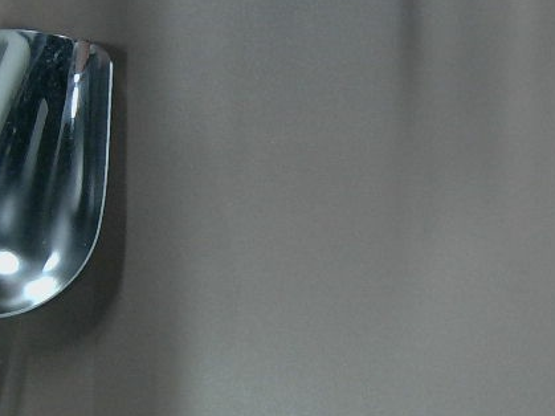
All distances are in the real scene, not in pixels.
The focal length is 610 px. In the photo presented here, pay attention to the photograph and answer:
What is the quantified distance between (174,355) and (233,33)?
17.3 cm

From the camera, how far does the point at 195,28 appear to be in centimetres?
32.7

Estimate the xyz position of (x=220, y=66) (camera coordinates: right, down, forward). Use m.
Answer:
(-0.030, -0.074, 0.326)

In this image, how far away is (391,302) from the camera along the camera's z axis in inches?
12.74

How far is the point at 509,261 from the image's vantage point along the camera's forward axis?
1.058 feet

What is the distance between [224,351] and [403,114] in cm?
15.8

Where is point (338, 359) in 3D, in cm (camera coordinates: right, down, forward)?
(3.3, 8.1, 32.4)

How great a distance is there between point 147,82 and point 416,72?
141 millimetres

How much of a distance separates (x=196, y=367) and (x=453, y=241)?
0.501 feet

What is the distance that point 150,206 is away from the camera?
0.326 metres

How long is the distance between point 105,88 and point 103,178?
46mm

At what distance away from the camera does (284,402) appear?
324 mm

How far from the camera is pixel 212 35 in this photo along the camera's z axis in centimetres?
32.6

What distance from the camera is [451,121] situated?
0.324 metres

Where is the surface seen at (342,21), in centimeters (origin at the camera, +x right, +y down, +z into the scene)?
(3.4, -9.8, 32.5)

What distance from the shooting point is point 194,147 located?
32.6 centimetres

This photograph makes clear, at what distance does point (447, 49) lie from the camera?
324 mm

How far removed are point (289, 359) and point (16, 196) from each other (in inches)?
6.26
